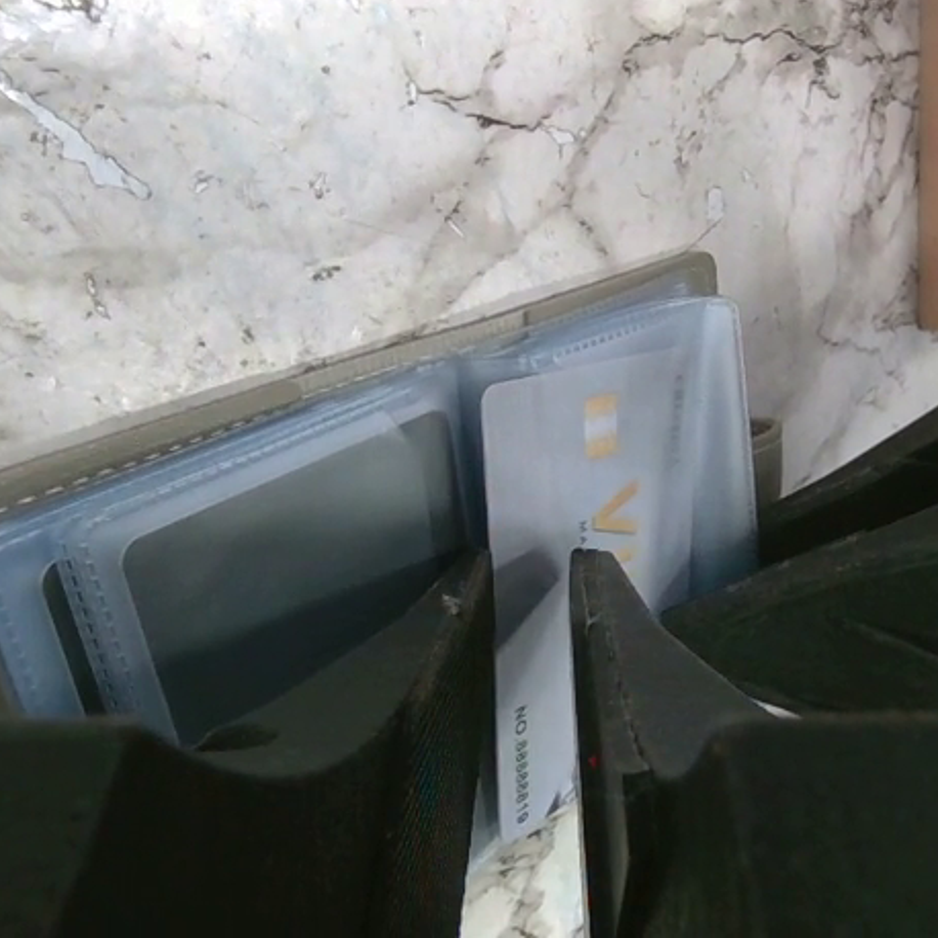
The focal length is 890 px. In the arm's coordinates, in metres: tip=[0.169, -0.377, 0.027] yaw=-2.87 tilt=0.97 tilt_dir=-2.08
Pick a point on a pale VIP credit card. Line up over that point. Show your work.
Pale VIP credit card: at (582, 424)
Where the gripper would land: (526, 565)
Offset right in the image ≈ 0.013 m
Offset up in the image ≈ 0.022 m
Image right, in the arm's axes = (cos(yaw), sin(yaw)) = (cos(-2.87), sin(-2.87)) = (-0.963, -0.268)
Image up, in the arm's axes = (-sin(yaw), cos(yaw)) = (0.268, -0.963)
Move = offset right · image right + offset up · image up = 0.013 · (-0.963, -0.268) + 0.022 · (0.268, -0.963) = (-0.007, -0.025) m
Goal = tip + move = (0.169, -0.377) + (-0.007, -0.025) = (0.162, -0.402) m
Length of the move = √((-0.007)² + (-0.025)²) = 0.026 m
Lined up to begin with (within 0.02 m)? 0.026 ≥ 0.02, so no
